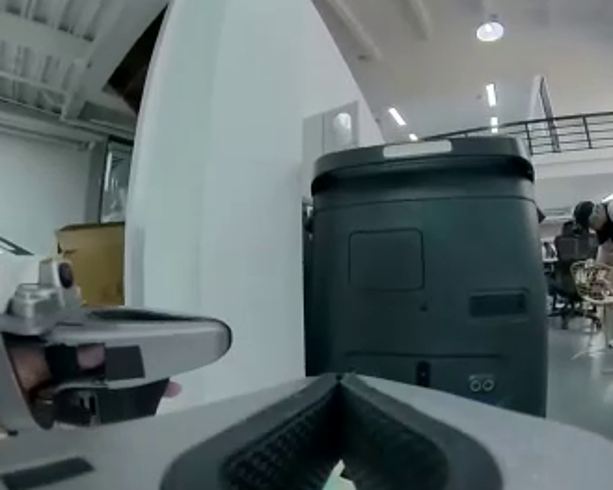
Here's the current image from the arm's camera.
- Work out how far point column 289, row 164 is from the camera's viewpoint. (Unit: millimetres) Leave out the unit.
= 570
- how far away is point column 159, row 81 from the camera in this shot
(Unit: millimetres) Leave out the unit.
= 1230
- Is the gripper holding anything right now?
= No, nothing can be seen held between its jaws.
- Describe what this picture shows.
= A gripper with dark textured pads is in front of a big dark boxy unit beside a white wall or panel, with a hand in another gripper-like device at the left and a person and office chair in the background at the right.
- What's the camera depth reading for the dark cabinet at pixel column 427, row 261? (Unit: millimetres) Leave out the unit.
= 524
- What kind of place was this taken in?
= An indoor workspace with high ceilings
